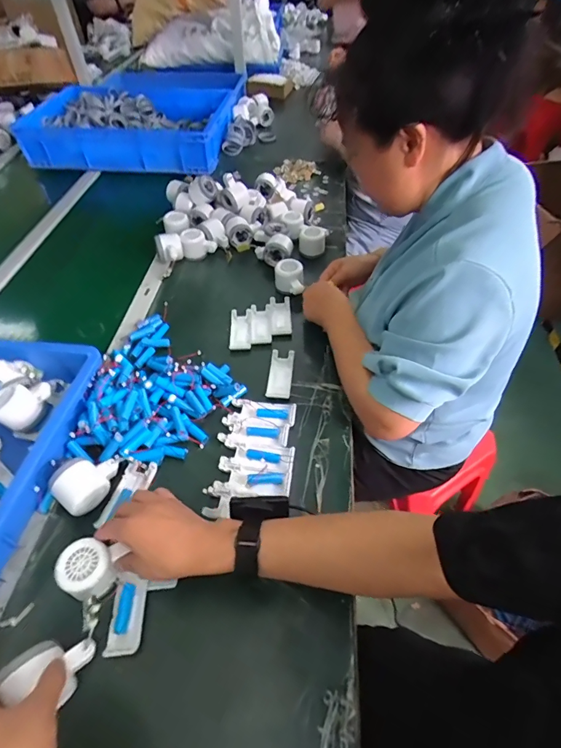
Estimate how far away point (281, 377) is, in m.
0.692
